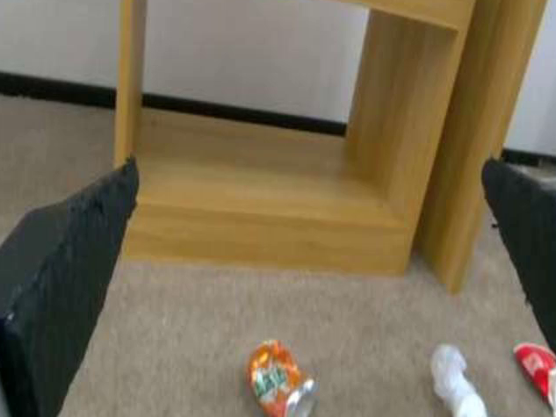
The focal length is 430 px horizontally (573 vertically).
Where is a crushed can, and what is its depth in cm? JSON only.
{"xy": [283, 397], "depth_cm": 55.3}
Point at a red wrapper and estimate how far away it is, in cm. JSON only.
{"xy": [550, 384], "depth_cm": 67.5}
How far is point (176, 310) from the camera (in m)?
0.683
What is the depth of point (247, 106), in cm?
131.7
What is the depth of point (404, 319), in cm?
78.4
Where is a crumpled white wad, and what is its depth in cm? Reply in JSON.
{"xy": [461, 402], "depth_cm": 58.5}
